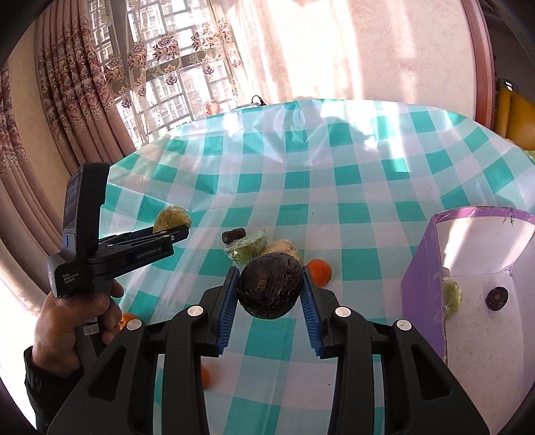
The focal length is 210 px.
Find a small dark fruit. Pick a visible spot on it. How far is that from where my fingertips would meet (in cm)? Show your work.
Where the fingertips would meet: pixel (270, 278), depth ~ 12.9 cm
Small dark fruit: pixel (270, 286), depth ~ 10.3 cm
Forward = object depth - fingertip depth = 10.3 - 12.9 = -2.6 cm
Right of the fingertips ~ 0.0 cm
Down from the fingertips ~ -0.3 cm
Distance = sqrt(forward**2 + right**2 + down**2) = sqrt((-2.6)**2 + 0.0**2 + (-0.3)**2) = 2.6 cm
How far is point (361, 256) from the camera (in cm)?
27.6
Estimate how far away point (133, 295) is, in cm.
29.4
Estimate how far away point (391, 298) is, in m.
0.215
